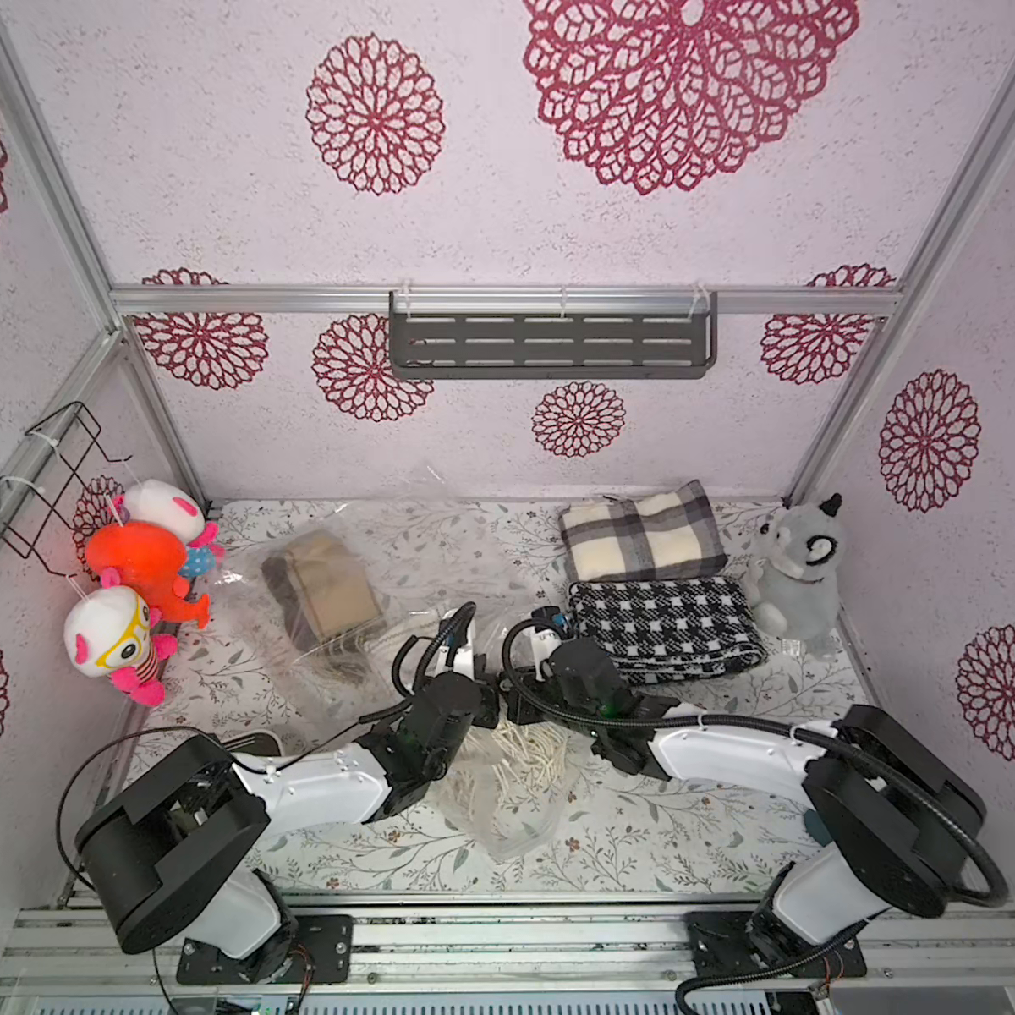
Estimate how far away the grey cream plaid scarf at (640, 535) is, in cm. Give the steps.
Endpoints: (563, 547), (718, 523)
True size ≈ 27.2 cm
Size in pixels = √((718 − 563)² + (547 − 523)²) = 157 px
Focal length ≈ 630 px
Depth = focal length × true size / size in pixels = 630 × 27.2 / 157 = 109.1 cm
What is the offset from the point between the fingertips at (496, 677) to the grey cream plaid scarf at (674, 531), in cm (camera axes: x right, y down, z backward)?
31.8, -21.4, -21.2
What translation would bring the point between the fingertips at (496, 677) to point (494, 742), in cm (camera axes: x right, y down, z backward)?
-0.4, 7.7, 5.0
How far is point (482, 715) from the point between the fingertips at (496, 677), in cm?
10.5
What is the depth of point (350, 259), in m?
0.91
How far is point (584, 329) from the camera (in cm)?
94.9
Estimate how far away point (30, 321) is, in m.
0.80
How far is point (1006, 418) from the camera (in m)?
0.80
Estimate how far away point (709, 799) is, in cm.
87.6
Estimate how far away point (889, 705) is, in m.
1.02
